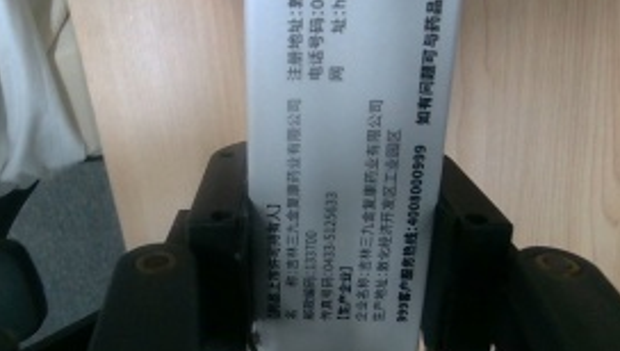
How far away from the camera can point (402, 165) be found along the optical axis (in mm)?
78

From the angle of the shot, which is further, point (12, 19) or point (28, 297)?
point (28, 297)

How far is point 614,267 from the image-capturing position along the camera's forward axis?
1.264ft

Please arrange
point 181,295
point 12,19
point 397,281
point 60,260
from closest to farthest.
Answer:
point 181,295 < point 397,281 < point 12,19 < point 60,260

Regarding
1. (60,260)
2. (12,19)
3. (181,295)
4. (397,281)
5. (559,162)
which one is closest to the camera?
(181,295)

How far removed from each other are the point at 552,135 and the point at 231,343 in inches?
12.57

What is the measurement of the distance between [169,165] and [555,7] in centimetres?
26.4

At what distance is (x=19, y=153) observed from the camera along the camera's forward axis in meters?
0.360

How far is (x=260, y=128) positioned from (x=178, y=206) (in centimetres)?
28.5

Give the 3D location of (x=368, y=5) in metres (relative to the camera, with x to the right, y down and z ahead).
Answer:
(0.008, -0.024, 0.069)

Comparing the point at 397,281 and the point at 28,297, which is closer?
the point at 397,281

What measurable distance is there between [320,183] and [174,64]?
0.256 metres

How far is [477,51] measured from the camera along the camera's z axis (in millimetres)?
317

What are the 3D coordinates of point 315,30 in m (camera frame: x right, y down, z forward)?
(0.001, -0.021, 0.070)

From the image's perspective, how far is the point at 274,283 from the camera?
84mm

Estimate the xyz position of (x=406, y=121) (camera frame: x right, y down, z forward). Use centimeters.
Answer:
(1.4, -0.8, 7.5)

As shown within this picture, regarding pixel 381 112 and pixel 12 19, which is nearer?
pixel 381 112

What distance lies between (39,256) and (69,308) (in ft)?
0.483

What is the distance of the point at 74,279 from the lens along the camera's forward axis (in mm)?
1064

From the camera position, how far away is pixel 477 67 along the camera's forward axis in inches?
12.62

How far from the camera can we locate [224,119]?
1.063 feet

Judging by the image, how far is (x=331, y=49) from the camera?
71 millimetres
